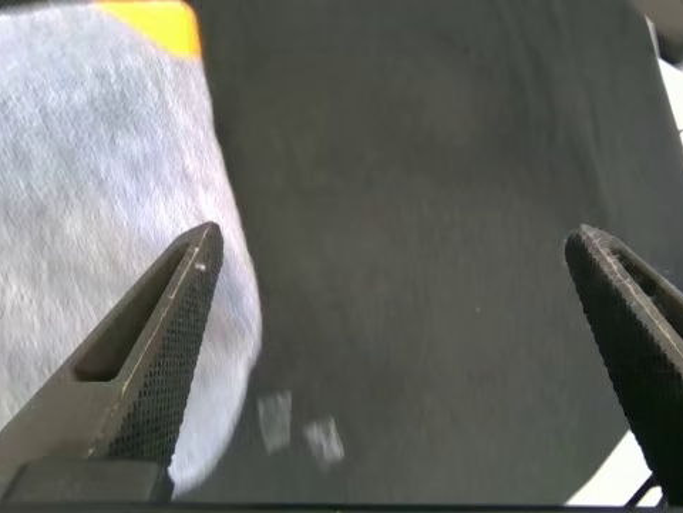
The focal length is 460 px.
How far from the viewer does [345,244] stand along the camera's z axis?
0.303 meters

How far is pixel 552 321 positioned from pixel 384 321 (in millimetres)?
184

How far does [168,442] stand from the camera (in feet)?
0.288

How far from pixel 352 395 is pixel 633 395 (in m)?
0.218

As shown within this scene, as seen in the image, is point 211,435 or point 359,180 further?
point 359,180

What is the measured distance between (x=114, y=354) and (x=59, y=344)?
5.85 inches

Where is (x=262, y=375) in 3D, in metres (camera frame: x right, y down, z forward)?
(-0.045, 0.068, 0.265)

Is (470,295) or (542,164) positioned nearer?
(470,295)

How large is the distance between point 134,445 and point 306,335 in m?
0.210

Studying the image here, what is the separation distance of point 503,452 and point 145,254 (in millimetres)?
299

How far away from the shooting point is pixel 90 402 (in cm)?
7.0

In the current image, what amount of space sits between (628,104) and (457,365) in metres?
0.397

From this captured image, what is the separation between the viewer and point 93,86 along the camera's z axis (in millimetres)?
214

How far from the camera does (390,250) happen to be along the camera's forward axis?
0.321 metres

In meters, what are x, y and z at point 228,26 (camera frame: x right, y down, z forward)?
(-0.068, -0.139, 0.277)

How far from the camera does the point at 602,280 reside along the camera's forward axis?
0.329ft

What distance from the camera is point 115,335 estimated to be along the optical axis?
83 millimetres

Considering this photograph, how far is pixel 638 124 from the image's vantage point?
525 mm

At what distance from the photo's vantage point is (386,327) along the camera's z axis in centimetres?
31.2

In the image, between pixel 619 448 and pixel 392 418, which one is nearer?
pixel 392 418

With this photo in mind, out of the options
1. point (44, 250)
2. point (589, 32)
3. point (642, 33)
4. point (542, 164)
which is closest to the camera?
point (44, 250)

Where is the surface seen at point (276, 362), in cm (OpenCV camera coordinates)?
(-3.8, 6.2, 27.0)

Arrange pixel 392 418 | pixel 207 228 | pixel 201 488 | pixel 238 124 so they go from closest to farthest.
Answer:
1. pixel 207 228
2. pixel 201 488
3. pixel 238 124
4. pixel 392 418
